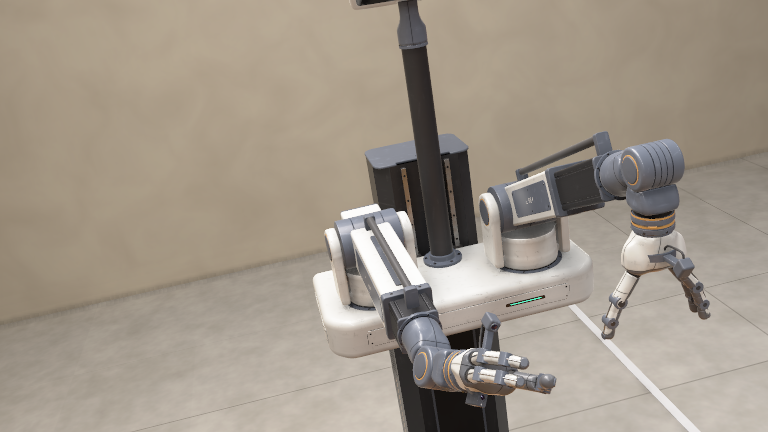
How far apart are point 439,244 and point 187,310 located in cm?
274.5

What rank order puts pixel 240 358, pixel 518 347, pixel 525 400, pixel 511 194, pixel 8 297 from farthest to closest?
1. pixel 8 297
2. pixel 240 358
3. pixel 518 347
4. pixel 525 400
5. pixel 511 194

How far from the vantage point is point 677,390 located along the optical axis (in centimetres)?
278.8

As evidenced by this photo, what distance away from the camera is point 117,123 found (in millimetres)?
4001

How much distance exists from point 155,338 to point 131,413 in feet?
2.13

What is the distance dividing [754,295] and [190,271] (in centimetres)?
303.0

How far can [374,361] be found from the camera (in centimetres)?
329.4

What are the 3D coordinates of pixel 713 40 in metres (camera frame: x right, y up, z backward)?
(2.054, 1.094, -4.555)

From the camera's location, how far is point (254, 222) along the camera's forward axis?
435.1 centimetres

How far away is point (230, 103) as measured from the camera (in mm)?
4087

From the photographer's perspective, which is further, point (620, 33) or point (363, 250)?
point (620, 33)

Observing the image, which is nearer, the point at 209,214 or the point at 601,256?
the point at 601,256

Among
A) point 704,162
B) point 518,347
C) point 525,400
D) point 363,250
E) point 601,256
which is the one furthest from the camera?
point 704,162

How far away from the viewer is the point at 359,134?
429.9cm

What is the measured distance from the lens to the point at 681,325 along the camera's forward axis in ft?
10.44

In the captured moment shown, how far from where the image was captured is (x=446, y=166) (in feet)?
5.43

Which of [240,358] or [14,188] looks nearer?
[240,358]

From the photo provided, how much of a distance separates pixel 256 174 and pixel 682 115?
272.3cm

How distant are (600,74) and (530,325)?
188.0cm

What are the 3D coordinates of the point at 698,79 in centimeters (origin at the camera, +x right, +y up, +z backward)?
(199.1, 86.4, -462.5)

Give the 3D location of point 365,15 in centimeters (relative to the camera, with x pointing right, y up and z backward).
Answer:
(-10.3, 111.8, -407.4)

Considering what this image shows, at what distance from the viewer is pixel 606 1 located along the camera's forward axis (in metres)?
4.33

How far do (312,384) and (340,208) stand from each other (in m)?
1.46
